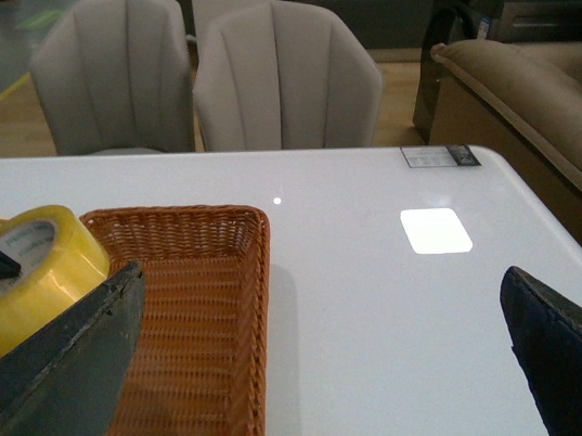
**Aligning with the brown basket at (195, 295). Lateral correction? Vertical correction?
1. right 5 inches; down 12 inches
2. left 5 inches; up 12 inches
3. right 5 inches; up 12 inches
4. left 5 inches; down 12 inches**
4.

**For alignment with the tape at (22, 269), what lateral step should the arm take?
1. right 9 inches
2. left 9 inches**
2.

**Tell me the distance from the camera to the tape at (22, 269).
1. 13 inches
2. 22 inches**
1.

**how far ahead along the gripper direction is the brown basket at (195, 295)
1. 12 inches
2. 17 inches**
1.

